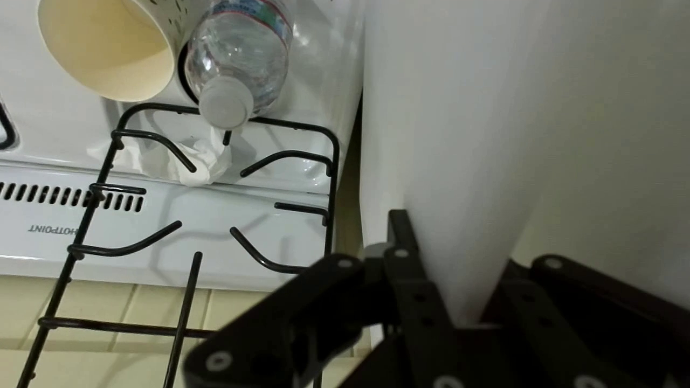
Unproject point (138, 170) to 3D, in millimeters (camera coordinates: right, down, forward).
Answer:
(-234, -28, 444)

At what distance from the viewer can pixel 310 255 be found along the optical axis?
46.0 centimetres

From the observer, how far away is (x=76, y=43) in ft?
0.94

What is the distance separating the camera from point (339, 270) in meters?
0.12

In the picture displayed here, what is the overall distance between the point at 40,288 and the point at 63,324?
16.0cm

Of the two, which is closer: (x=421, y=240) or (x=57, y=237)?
(x=421, y=240)

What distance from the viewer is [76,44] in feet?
0.94

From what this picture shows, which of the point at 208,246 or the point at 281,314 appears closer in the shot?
the point at 281,314

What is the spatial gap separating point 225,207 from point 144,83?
19.8cm

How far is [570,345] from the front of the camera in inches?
3.09

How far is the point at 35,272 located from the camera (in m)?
0.42

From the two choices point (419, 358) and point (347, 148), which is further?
point (347, 148)

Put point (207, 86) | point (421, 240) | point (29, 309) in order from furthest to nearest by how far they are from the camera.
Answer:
point (29, 309) > point (207, 86) > point (421, 240)

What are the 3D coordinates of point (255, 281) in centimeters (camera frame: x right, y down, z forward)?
(-10.5, 9.9, 45.1)

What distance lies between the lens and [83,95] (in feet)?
1.29

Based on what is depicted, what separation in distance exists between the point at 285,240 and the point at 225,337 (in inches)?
14.92

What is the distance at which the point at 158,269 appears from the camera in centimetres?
43.3

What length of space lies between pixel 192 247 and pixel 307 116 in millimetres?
196

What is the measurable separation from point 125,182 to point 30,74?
13.8 cm

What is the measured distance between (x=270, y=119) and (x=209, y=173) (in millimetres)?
90

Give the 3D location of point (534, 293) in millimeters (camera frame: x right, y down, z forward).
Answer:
(47, 25, 98)

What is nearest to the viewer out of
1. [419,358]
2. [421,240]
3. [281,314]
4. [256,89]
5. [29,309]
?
[419,358]

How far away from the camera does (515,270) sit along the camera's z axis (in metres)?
0.12
